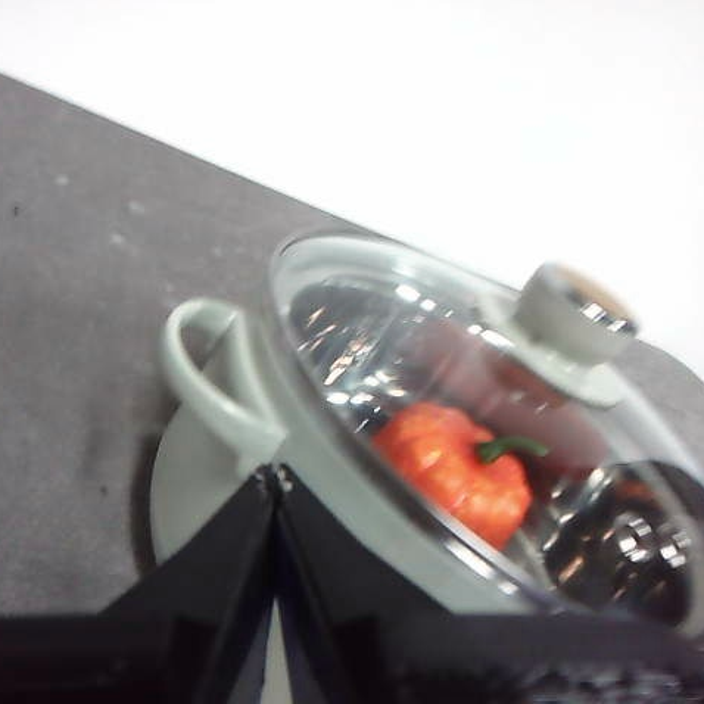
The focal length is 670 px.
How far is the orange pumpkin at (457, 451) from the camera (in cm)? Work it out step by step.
True size: about 7.4 cm
Opposite edges: (403, 410), (528, 507)
Apparent size = sqrt((528 - 403)^2 + (507 - 410)^2) = 158 px
Distance = focal length * true size / apparent size = 670 * 7.4 / 158 = 31.4 cm
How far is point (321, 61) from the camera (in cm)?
74.0
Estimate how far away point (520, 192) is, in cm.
88.1
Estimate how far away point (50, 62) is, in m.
0.695
